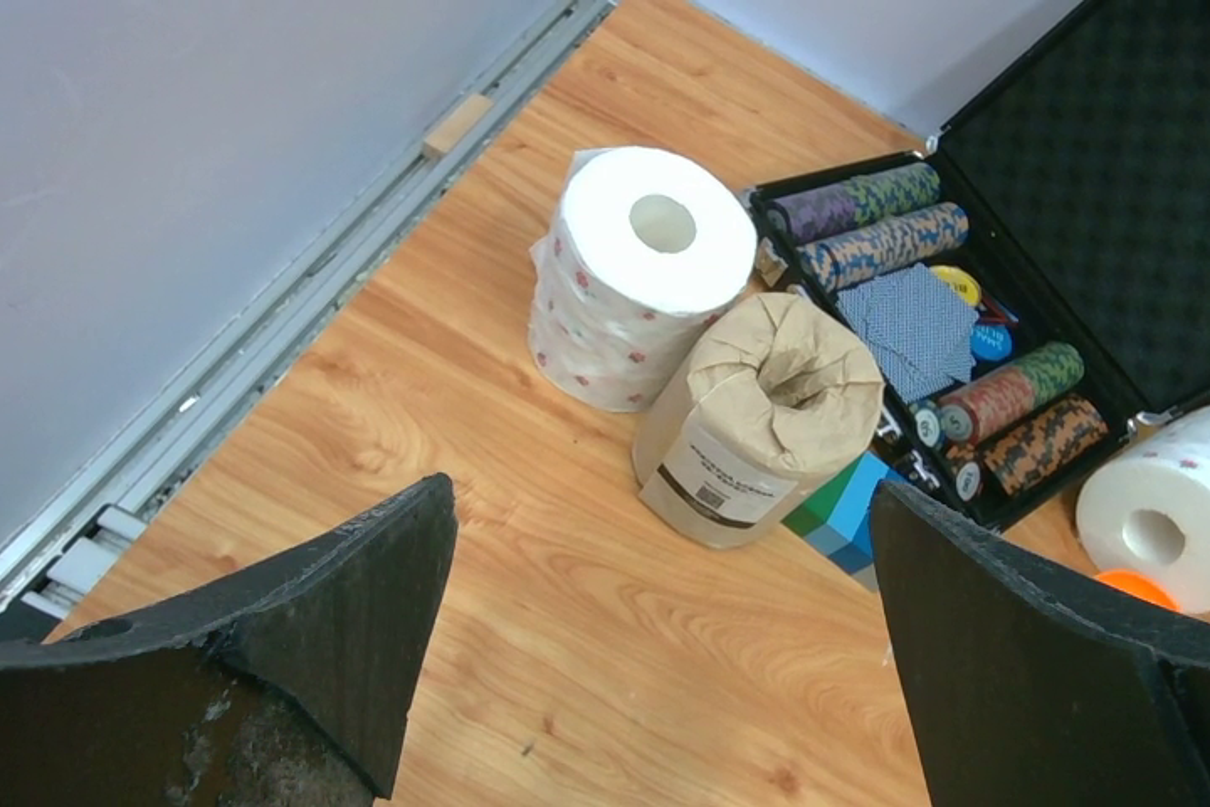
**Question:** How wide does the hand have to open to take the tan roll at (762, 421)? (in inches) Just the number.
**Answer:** 3.4

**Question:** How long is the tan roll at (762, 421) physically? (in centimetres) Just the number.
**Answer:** 14.6

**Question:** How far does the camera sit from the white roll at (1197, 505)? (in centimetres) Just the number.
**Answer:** 45.0

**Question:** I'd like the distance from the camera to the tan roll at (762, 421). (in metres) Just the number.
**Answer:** 0.345

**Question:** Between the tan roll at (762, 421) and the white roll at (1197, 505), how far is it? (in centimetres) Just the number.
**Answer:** 31.0

